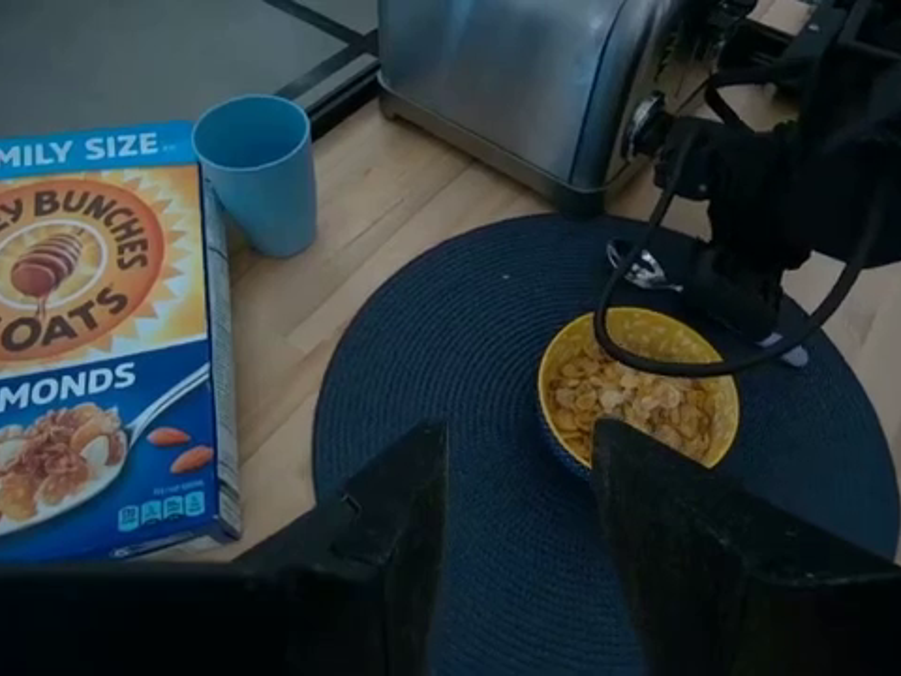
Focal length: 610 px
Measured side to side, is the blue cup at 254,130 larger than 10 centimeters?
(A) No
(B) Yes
(A) No

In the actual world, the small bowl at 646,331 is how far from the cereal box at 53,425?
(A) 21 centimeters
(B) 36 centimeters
(B) 36 centimeters

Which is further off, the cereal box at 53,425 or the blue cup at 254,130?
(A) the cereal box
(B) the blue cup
(B) the blue cup

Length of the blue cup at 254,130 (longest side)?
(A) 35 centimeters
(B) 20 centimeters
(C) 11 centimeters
(C) 11 centimeters

